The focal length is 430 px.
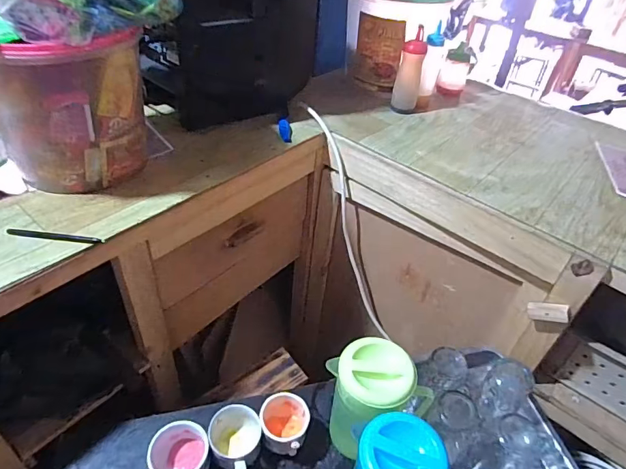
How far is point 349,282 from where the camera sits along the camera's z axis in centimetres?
112.1

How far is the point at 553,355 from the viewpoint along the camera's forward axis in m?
0.881

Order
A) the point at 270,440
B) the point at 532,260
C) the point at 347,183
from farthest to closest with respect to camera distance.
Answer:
the point at 347,183 > the point at 532,260 > the point at 270,440

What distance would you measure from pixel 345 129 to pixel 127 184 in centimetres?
46.1

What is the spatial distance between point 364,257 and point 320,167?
24.4cm

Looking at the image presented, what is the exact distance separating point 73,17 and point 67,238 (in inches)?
11.82

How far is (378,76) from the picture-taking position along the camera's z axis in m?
1.039

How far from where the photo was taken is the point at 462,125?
40.36 inches

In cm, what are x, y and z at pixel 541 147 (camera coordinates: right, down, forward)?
(51.2, -19.5, 96.8)

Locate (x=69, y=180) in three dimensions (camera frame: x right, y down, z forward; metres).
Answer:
(-0.394, -0.088, 0.700)

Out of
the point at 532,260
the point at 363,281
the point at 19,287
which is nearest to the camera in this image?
the point at 19,287

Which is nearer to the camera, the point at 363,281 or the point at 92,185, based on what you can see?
the point at 92,185

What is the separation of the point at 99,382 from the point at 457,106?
101.8 centimetres

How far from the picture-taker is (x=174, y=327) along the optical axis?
2.839 feet

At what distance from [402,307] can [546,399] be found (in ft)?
1.135

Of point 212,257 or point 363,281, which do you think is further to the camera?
point 363,281

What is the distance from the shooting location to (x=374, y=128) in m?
0.959

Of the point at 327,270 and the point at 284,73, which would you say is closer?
the point at 284,73

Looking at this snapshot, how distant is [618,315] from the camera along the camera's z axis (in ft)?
3.353

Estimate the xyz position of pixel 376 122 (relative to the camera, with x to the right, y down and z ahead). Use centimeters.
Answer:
(14.3, -25.5, 98.1)

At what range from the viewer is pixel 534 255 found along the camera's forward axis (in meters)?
0.752

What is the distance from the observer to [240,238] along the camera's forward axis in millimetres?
898
